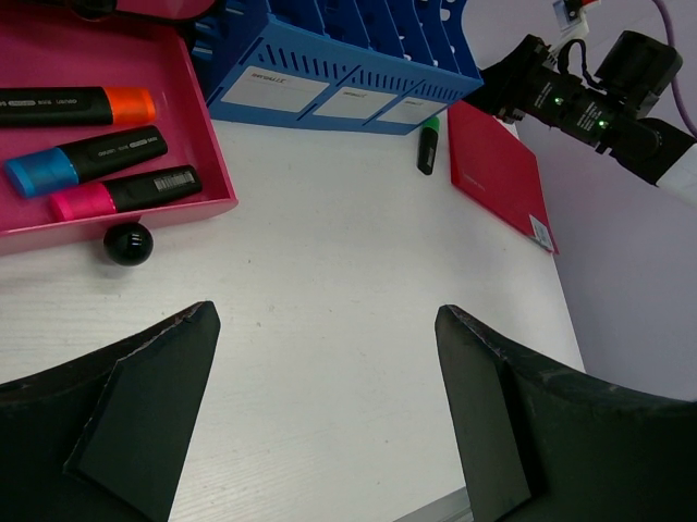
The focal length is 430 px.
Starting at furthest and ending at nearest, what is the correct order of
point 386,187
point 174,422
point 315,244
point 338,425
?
point 386,187, point 315,244, point 338,425, point 174,422

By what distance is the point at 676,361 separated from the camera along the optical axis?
0.73 meters

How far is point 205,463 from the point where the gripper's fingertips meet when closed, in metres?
0.22

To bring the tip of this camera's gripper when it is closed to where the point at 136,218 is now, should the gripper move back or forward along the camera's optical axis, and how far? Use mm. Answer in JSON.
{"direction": "forward", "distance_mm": 132}

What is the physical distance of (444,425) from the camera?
479 millimetres

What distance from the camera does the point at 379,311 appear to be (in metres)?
0.46

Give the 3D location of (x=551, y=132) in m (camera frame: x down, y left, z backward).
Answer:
(-0.283, -0.449, -0.900)

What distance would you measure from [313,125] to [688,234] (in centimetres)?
68.6

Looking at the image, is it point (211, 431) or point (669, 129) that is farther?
point (669, 129)

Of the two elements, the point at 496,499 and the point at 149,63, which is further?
the point at 149,63

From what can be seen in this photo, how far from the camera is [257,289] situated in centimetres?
37.1

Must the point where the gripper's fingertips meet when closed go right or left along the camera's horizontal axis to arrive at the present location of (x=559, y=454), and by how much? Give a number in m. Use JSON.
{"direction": "right", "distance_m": 0.039}

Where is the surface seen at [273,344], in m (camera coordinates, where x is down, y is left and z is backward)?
(0.068, 0.057, -0.366)

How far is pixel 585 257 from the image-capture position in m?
0.84

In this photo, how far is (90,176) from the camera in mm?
285

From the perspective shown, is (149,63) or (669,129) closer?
(149,63)

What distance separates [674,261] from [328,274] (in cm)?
66.9

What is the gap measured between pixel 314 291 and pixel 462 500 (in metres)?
0.29

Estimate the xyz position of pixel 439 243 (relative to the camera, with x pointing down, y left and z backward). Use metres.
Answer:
(-0.030, -0.134, -0.577)

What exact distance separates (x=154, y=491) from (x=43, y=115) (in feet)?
0.89

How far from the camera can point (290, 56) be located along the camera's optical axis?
330mm

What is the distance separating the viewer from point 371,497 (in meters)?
0.39

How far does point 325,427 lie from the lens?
14.81 inches

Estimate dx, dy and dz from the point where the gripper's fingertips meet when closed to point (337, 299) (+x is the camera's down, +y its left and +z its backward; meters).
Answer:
(0.018, -0.002, -0.278)

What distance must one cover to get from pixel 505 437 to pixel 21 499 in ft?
0.28

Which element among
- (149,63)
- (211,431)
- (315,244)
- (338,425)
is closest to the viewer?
(211,431)

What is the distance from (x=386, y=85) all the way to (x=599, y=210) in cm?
61.2
